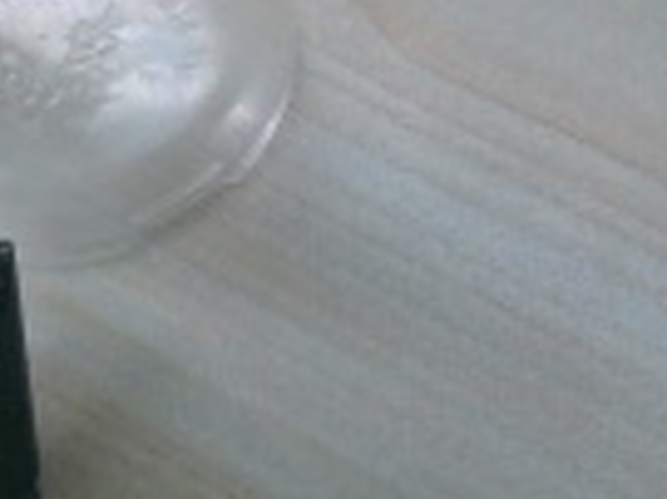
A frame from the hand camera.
The camera depth at the surface at (244, 160) is 11.6 centimeters.
The surface at (457, 12) is at a depth of 12.3 centimeters.
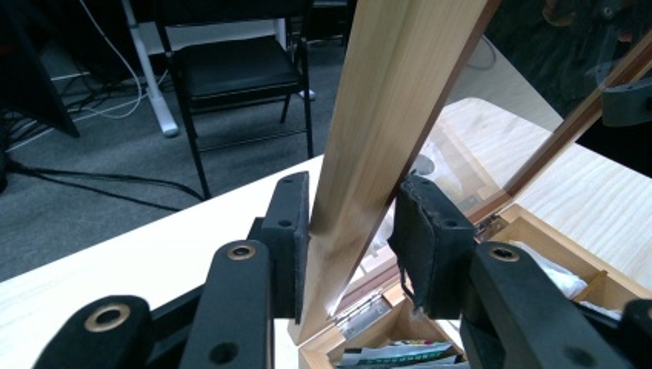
The camera depth at the surface at (231, 125) is 164.5 centimeters.
The surface at (285, 36) is at a depth of 184.0 centimeters.
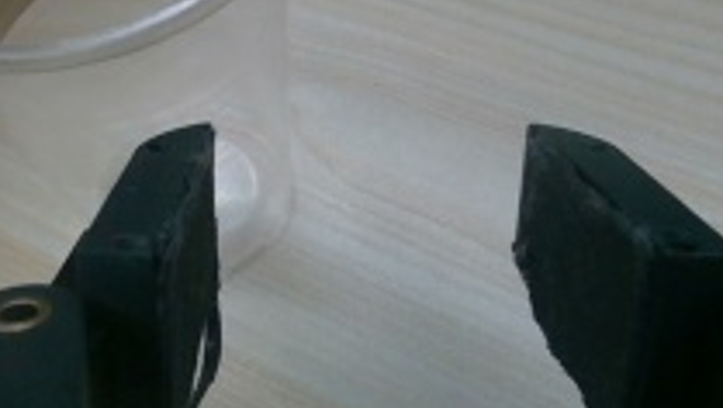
The camera depth at the surface at (406, 247) is 17.9 centimeters.
The surface at (406, 288) is at a depth of 17.4 centimeters.
